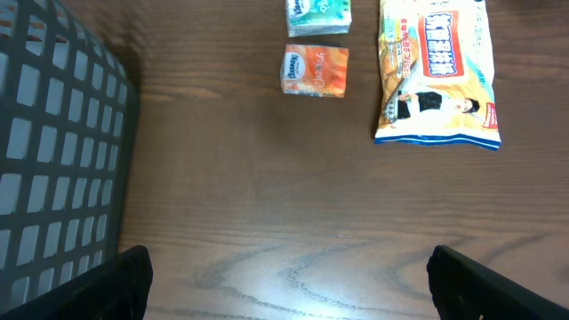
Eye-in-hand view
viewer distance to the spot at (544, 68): 34.0 cm
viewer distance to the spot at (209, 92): 35.6 cm
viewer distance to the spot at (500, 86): 34.0 cm
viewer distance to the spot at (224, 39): 36.3 cm
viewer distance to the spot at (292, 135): 34.5 cm
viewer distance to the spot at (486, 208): 32.5 cm
